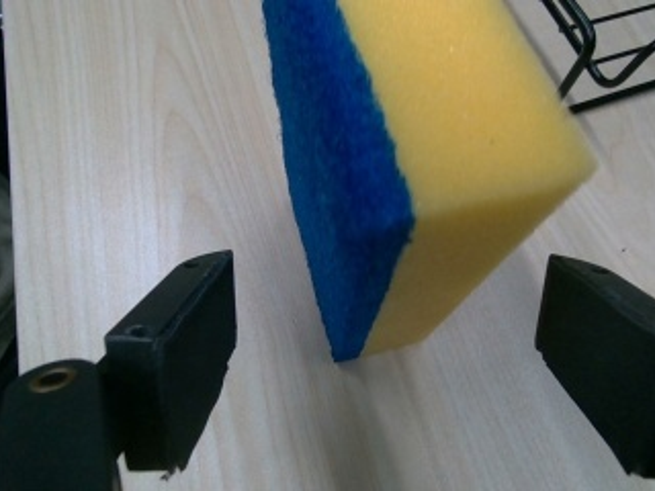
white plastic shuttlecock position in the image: white plastic shuttlecock not found
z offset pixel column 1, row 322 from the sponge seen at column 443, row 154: 8in
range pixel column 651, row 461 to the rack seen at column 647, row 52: 5in
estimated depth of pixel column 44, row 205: 7in
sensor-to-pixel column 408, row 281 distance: 3in
